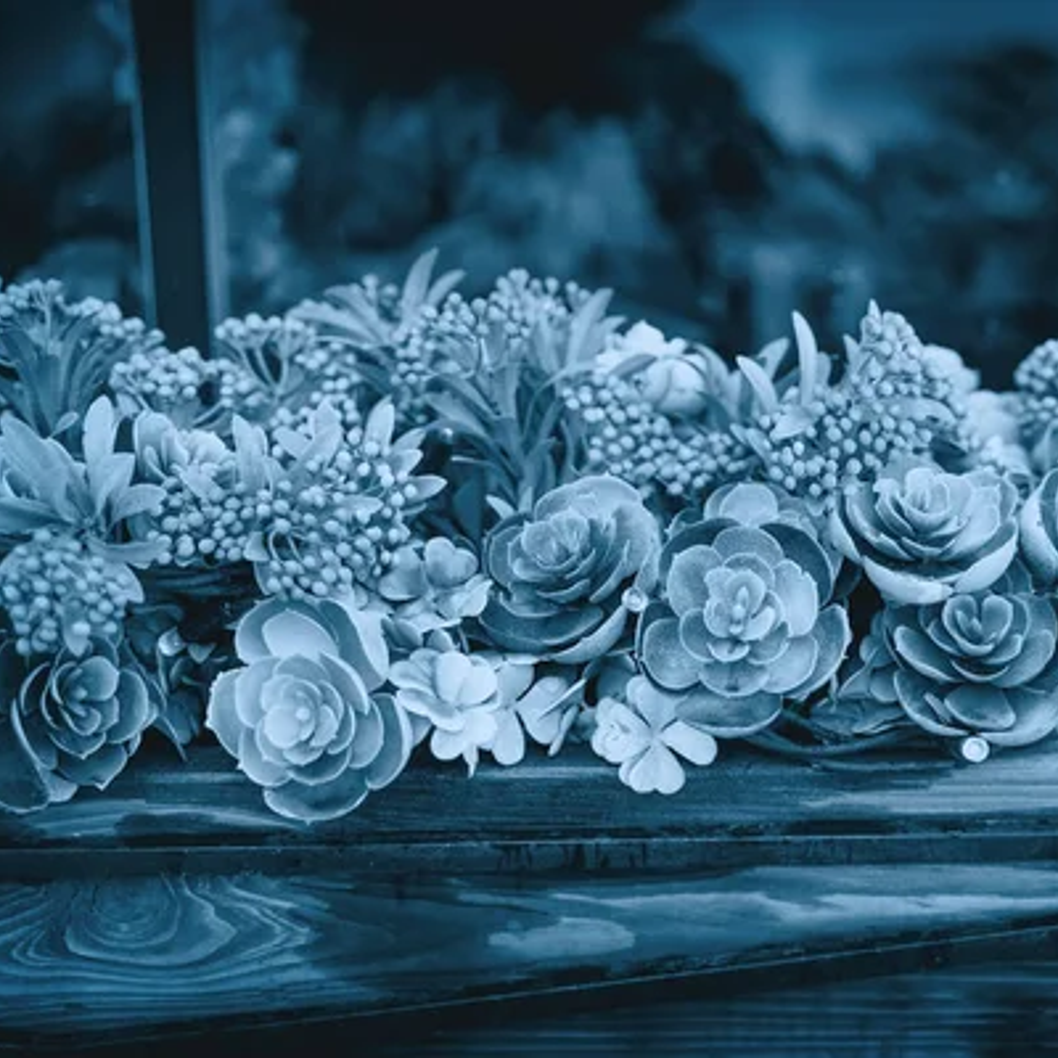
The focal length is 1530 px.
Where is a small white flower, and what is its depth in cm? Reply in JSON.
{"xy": [649, 739], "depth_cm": 64.8}
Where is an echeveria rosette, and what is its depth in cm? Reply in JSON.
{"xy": [741, 617], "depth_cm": 62.3}
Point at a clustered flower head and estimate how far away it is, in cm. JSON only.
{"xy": [302, 506], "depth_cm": 63.0}
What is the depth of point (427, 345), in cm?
71.2
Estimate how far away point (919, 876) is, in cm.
66.8
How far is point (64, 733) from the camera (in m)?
0.625
